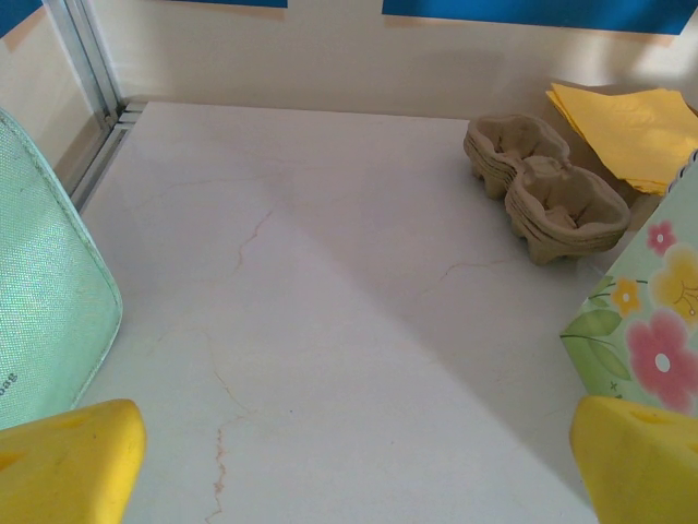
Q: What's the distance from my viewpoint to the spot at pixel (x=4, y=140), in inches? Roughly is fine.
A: 9 inches
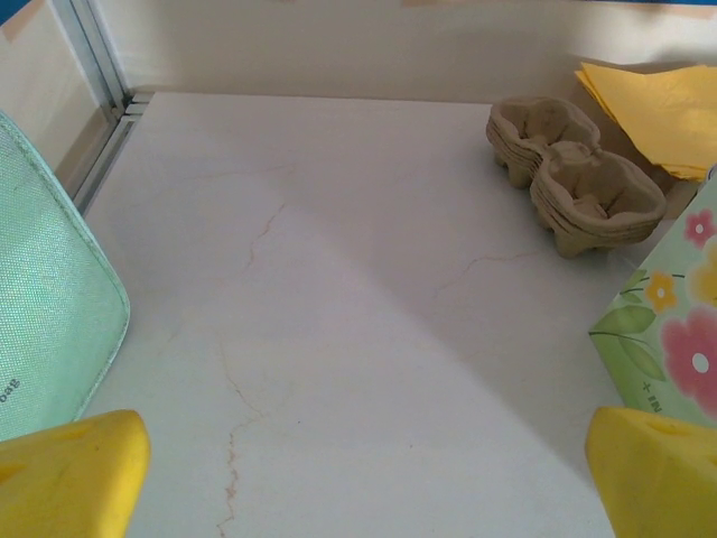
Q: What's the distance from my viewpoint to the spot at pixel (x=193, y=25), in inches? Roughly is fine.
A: 22 inches
